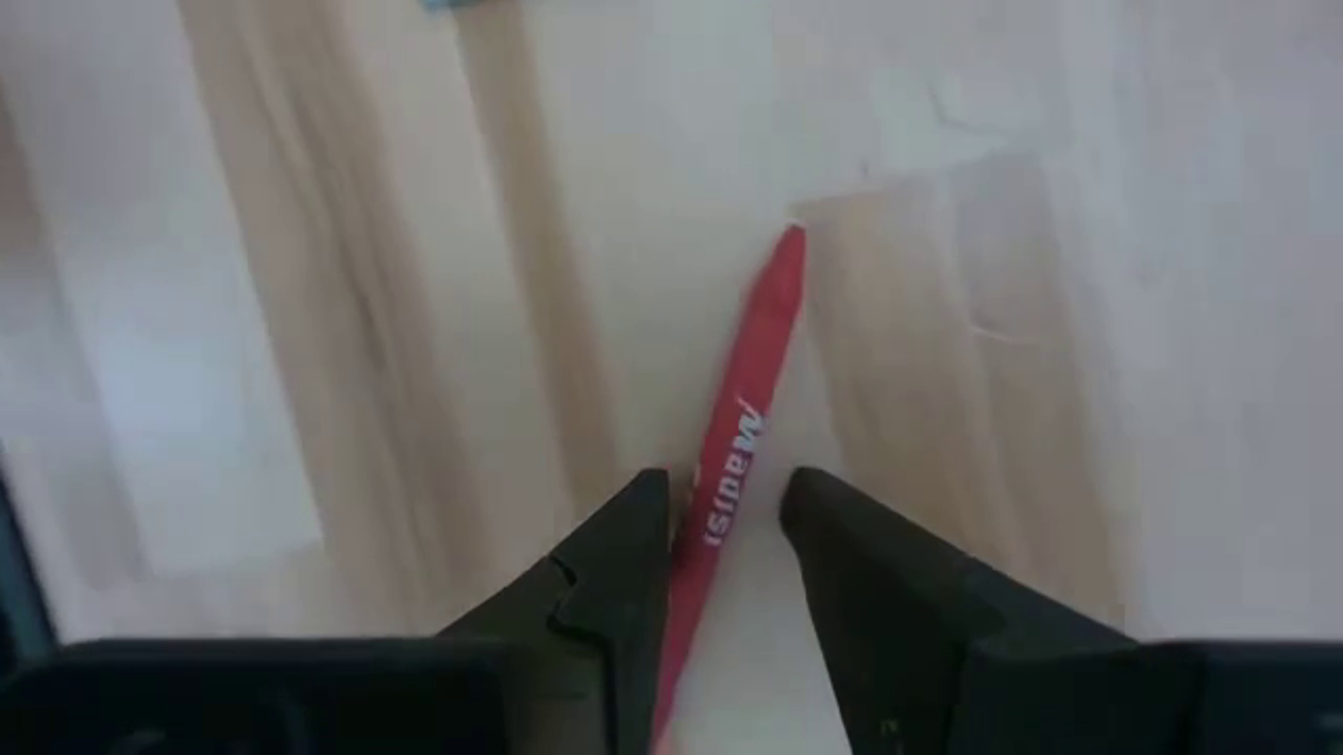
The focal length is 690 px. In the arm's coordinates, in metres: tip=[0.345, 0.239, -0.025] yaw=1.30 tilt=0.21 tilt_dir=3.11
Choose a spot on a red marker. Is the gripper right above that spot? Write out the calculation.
Red marker: at (743, 401)
Going straight down, the gripper lands at: (738, 495)
Error right in the picture ≈ -0.001 m
Error up in the picture ≈ 0.018 m
Picture right, in the arm's axes = (cos(yaw), sin(yaw)) = (cos(1.30), sin(1.30)) = (0.267, 0.964)
Picture up, in the arm's axes = (-sin(yaw), cos(yaw)) = (-0.964, 0.267)
Move = error right × picture right + error up × picture up = -0.001 × (0.267, 0.964) + 0.018 × (-0.964, 0.267) = (-0.018, 0.004) m
New position = tip + move = (0.345, 0.239) + (-0.018, 0.004) = (0.327, 0.243) m
Length of the move = √((-0.018)² + 0.004²) = 0.018 m
Lined up (within 0.02 m)? 0.018 < 0.02, so yes
